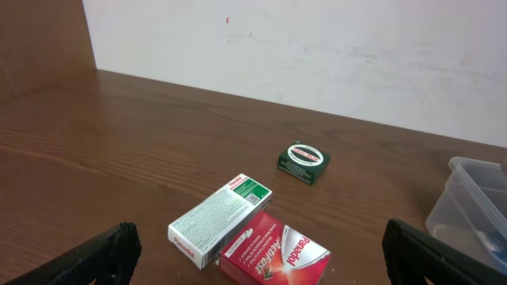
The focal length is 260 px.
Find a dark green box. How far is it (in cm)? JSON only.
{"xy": [303, 161], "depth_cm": 38.3}
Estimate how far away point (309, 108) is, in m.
0.604
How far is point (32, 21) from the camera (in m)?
0.509
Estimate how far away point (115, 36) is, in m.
0.623
